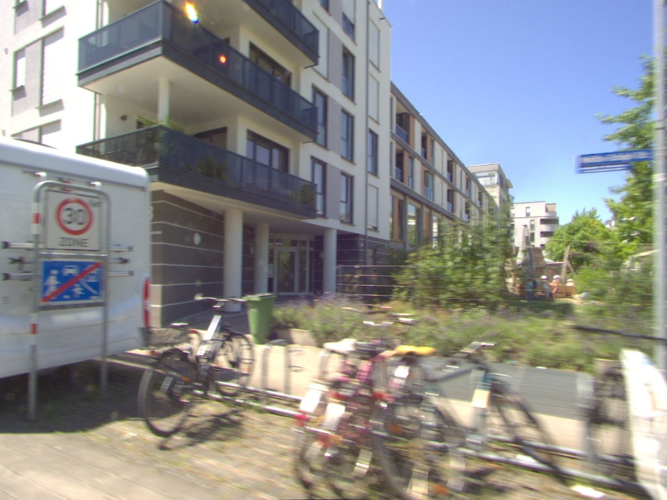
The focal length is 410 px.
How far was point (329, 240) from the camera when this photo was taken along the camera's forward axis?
17900 millimetres

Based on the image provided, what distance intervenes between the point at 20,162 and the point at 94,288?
1.47m

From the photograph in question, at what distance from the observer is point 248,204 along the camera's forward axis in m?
12.3

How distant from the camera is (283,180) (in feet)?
51.9

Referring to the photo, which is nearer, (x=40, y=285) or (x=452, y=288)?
(x=40, y=285)

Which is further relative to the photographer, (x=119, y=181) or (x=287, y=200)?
(x=287, y=200)

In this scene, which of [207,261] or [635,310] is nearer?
[635,310]

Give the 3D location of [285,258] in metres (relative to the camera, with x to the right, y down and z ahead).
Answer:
(-2.64, 0.45, 22.32)

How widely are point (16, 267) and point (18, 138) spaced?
4.76 ft

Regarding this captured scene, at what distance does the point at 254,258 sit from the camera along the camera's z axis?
18104 millimetres

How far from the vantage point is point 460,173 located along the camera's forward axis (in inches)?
1738

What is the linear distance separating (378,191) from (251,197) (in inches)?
454

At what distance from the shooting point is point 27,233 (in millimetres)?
4178

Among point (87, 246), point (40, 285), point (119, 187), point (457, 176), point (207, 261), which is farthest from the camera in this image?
point (457, 176)

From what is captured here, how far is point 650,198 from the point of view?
905 centimetres

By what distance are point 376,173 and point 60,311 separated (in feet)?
63.4

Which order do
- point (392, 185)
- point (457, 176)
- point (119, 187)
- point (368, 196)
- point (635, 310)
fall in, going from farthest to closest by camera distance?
1. point (457, 176)
2. point (392, 185)
3. point (368, 196)
4. point (635, 310)
5. point (119, 187)

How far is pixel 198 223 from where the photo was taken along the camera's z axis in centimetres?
1218

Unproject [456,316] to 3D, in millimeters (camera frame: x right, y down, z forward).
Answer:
(2197, 1134, 7351)

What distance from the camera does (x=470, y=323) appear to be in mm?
6874

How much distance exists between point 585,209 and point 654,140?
164 ft

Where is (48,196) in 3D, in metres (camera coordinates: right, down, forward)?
(-2.84, -0.51, 4.01)

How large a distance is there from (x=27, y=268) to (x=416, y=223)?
30428 mm
